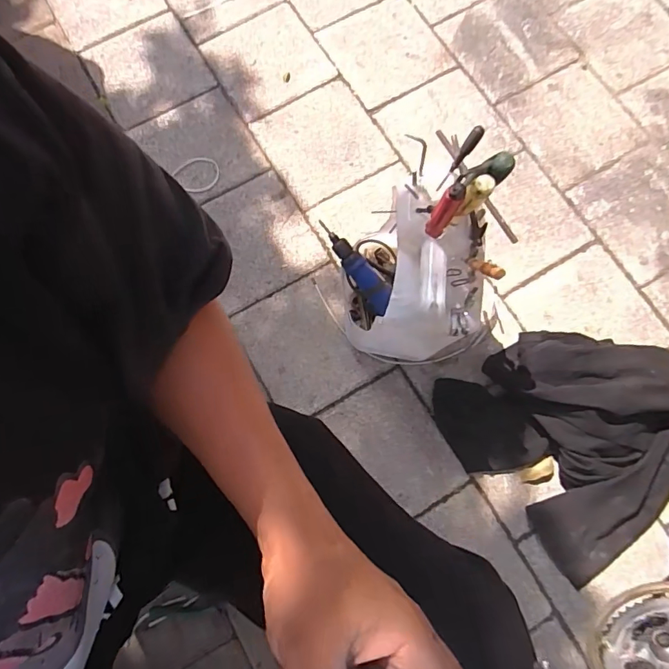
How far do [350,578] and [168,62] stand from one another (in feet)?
3.77

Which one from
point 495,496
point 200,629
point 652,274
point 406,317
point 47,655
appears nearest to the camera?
point 47,655

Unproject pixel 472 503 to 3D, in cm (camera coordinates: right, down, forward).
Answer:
(24.8, 30.6, 88.3)

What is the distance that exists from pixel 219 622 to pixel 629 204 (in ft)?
3.71

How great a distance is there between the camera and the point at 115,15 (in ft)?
3.49

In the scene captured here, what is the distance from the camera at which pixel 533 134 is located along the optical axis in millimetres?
1043

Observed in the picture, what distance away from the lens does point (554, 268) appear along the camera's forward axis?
98.3 cm

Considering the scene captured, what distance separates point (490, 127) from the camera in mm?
1044

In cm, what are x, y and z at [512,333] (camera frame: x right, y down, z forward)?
(34.4, -0.3, 94.2)

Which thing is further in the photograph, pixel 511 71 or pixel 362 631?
pixel 511 71

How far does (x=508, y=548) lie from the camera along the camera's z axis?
2.848 feet

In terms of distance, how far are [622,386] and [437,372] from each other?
11.71 inches

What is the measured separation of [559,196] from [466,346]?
391 mm

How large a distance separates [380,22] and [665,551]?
1.22m

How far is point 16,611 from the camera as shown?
21.2cm

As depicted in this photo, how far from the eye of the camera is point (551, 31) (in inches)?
42.86

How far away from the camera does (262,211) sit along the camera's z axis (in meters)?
0.98

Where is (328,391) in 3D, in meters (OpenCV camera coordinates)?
(-0.015, 0.109, 0.910)

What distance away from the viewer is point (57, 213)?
188mm

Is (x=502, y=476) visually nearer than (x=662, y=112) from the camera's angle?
Yes

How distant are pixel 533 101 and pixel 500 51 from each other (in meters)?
0.15

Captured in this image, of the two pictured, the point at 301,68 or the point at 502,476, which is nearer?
the point at 502,476

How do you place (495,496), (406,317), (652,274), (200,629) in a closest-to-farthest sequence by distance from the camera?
1. (406,317)
2. (200,629)
3. (495,496)
4. (652,274)
